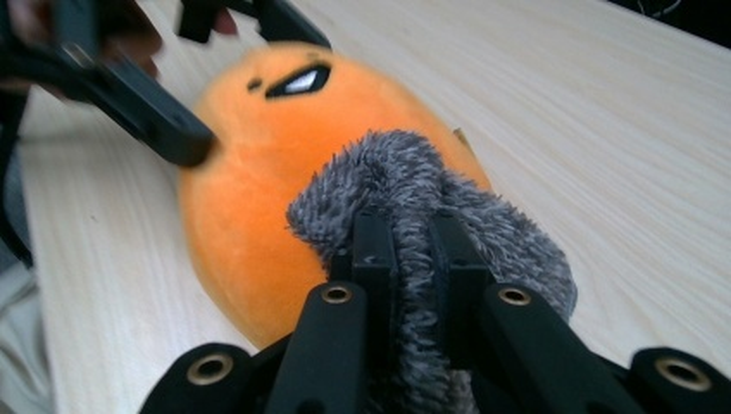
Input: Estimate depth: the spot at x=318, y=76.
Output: ~0.136 metres.
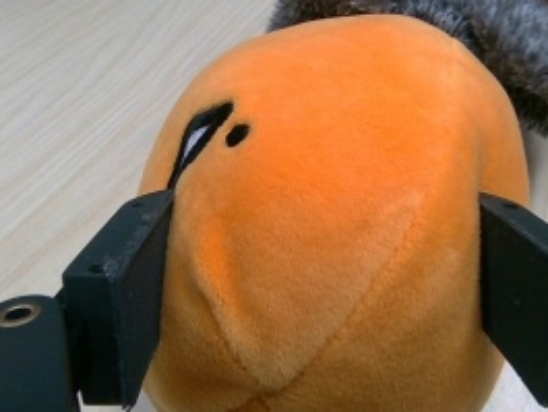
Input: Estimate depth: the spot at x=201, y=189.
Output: ~0.086 metres.
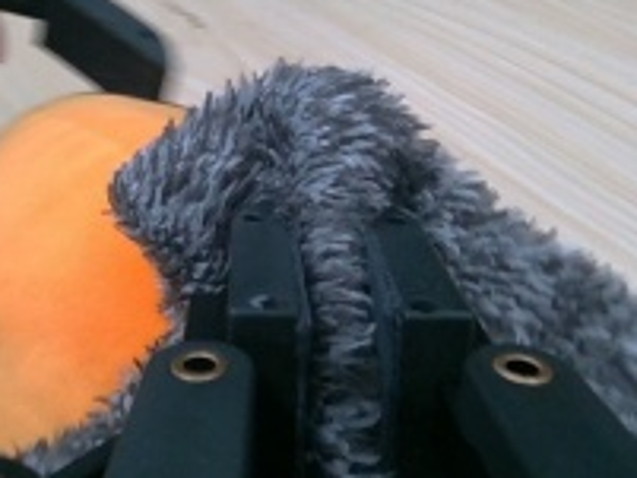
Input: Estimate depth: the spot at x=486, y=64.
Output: ~0.347 metres.
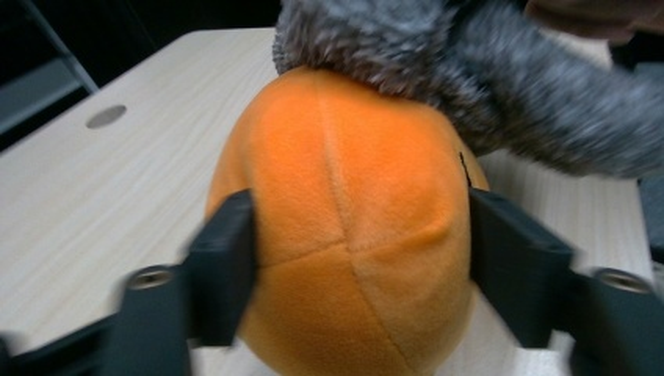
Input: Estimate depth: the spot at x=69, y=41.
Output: ~1.578 metres.
